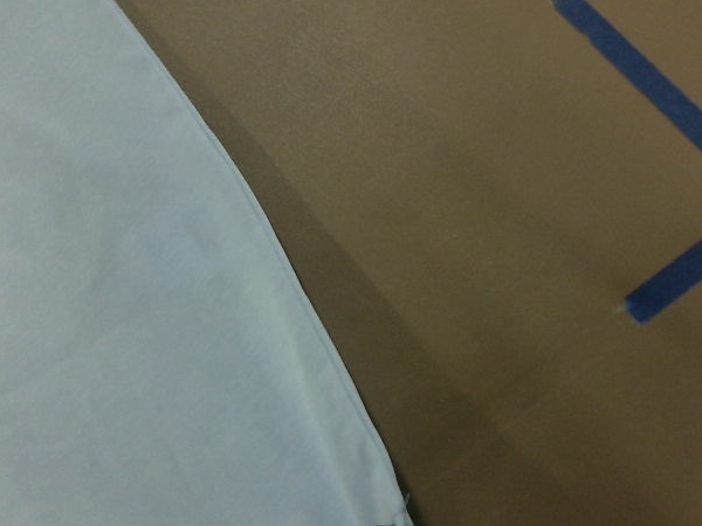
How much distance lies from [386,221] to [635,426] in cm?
10.6

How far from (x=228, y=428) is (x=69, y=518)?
0.069 m

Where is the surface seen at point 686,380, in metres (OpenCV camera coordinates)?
(0.106, 0.037, 0.170)

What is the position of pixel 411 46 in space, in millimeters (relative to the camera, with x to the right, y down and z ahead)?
(23, -84, 211)

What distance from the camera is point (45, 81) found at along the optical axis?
9.34 inches

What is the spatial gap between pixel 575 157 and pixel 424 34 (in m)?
0.075

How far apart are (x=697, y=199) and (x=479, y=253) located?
0.243 ft

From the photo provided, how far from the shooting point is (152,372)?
0.202 metres

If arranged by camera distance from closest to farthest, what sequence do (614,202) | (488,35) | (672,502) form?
1. (672,502)
2. (614,202)
3. (488,35)

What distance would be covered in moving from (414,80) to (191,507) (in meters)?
0.177

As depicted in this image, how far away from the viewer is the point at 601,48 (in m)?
0.196

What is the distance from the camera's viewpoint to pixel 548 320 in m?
0.181

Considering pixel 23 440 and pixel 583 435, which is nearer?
pixel 583 435

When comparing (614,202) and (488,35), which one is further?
(488,35)

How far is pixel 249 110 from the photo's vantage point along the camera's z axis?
0.715 ft

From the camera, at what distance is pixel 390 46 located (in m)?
0.212

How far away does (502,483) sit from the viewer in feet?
0.571

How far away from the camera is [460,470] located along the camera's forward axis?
17.7 centimetres

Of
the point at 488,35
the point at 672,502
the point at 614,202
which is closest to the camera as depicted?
the point at 672,502

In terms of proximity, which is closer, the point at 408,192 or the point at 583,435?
the point at 583,435

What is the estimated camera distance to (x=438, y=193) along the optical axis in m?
0.197

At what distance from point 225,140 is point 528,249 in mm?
124

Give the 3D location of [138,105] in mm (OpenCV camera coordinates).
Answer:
(-88, -65, 226)
